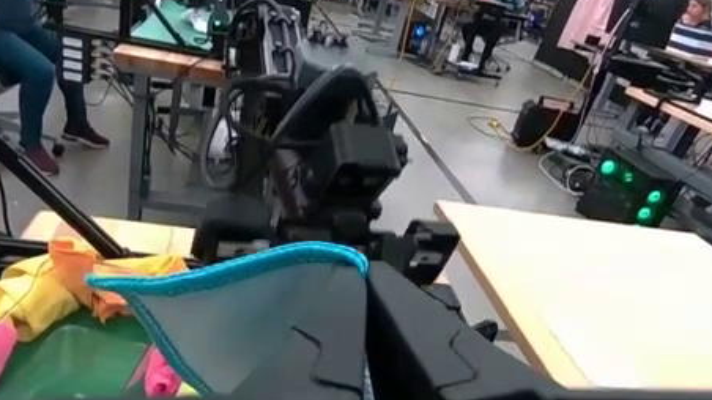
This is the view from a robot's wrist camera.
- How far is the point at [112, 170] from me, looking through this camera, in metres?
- Approx. 2.761 metres
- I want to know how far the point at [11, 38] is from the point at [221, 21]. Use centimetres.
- Approx. 111.2 centimetres
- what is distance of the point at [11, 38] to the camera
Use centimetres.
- Approx. 227.8 centimetres
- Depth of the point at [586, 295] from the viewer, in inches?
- Approx. 40.4 inches
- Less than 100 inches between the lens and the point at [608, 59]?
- No
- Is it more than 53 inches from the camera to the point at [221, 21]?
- Yes
